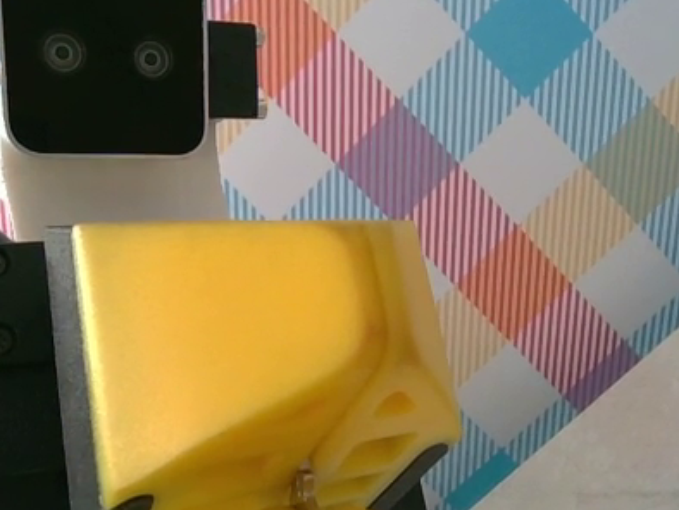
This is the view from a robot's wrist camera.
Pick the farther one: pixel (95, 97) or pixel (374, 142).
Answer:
pixel (374, 142)
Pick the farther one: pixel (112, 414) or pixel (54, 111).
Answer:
pixel (54, 111)
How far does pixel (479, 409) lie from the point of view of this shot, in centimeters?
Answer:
73.8
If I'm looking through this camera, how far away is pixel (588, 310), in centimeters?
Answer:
72.6
